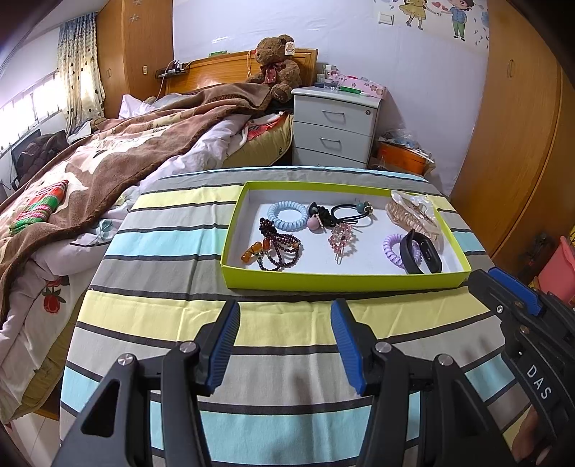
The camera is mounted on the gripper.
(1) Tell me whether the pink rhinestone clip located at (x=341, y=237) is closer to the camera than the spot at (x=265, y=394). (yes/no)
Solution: no
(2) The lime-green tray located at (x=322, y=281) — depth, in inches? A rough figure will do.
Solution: 8 inches
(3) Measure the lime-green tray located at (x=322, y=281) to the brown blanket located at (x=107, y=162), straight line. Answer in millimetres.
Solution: 777 millimetres
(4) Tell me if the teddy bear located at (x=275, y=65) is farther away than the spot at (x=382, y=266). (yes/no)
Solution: yes
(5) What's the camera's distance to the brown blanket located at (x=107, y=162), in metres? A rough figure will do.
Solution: 0.52 metres
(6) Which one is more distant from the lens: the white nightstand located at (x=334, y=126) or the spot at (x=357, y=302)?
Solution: the white nightstand located at (x=334, y=126)
